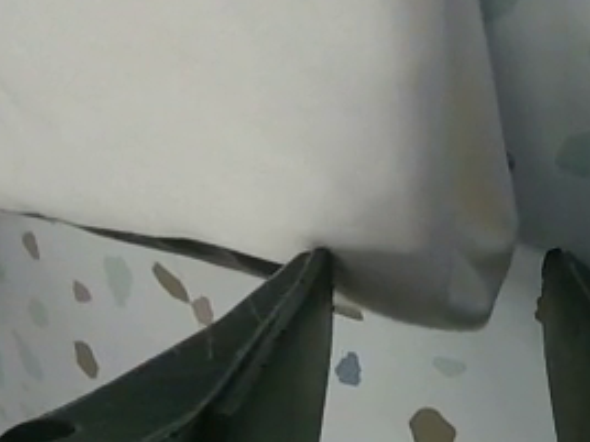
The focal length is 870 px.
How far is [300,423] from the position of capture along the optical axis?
0.118 metres

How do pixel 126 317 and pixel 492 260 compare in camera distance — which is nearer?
pixel 492 260

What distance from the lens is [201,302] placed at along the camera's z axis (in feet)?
0.767

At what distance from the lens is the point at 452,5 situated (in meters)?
0.120

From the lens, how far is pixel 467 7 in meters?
0.123

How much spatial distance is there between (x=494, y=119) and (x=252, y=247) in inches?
2.12

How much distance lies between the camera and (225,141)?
0.155 metres

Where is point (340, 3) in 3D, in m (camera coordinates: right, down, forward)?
(0.007, -0.032, 0.125)

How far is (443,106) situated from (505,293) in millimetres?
48

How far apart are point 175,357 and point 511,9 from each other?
7.3cm

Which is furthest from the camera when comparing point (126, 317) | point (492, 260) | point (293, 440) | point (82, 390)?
point (82, 390)

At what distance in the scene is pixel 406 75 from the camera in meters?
0.123

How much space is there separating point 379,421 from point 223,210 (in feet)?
0.230

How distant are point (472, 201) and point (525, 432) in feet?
0.201

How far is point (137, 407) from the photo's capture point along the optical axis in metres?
0.086

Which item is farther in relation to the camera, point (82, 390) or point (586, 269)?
point (82, 390)

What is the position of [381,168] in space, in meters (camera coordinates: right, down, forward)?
(0.013, -0.008, 0.133)

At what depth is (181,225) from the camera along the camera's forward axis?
0.579ft

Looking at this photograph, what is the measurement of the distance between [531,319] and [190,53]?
0.253ft

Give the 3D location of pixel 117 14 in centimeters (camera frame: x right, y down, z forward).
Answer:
(-3.2, -3.8, 16.2)

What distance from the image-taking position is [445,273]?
0.452ft

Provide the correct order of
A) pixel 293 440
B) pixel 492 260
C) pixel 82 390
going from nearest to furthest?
pixel 293 440 < pixel 492 260 < pixel 82 390
